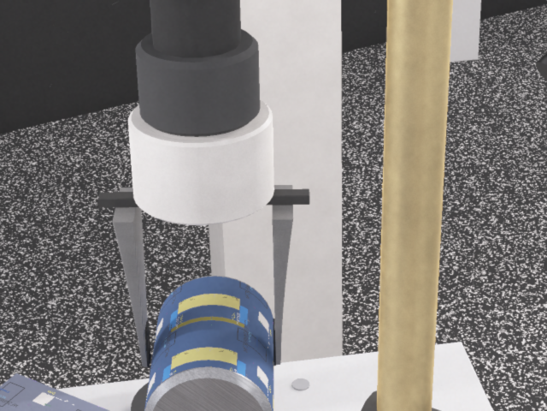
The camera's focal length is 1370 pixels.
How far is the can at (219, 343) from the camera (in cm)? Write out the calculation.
Real span ≈ 7.1 cm
Endpoints: (155, 343), (273, 343)
Span in the image = 273 − 155 = 118 px
Depth = focal length × real span ÷ span in the image = 1370 × 7.1 ÷ 118 = 82.4 cm
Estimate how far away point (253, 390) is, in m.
0.769
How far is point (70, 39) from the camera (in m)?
3.562
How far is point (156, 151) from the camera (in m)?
0.724
